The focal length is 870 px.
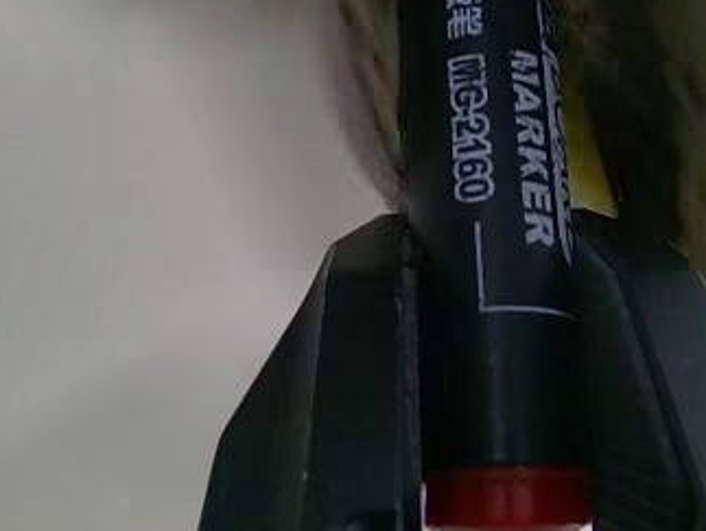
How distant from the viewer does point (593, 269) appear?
0.270ft

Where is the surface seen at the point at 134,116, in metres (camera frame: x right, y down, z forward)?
(-0.036, -0.025, 0.142)

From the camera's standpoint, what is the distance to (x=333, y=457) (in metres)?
0.06

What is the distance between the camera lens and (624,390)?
0.07 metres

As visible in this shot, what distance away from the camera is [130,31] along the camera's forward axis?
5.58 inches

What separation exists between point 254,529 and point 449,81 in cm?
5.3

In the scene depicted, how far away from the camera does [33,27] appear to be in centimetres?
13.4

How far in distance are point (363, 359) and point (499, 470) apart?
1.9cm

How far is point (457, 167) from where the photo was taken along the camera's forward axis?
0.297ft

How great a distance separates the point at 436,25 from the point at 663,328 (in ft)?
0.15

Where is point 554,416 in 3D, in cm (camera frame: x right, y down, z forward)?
(1.9, 1.4, 8.2)

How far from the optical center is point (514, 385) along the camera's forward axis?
82mm

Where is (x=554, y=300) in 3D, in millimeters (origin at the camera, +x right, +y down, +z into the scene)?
(20, 3, 86)

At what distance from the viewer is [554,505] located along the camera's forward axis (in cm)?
8.0

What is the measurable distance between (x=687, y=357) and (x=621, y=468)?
1.1 cm

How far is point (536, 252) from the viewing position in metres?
0.09
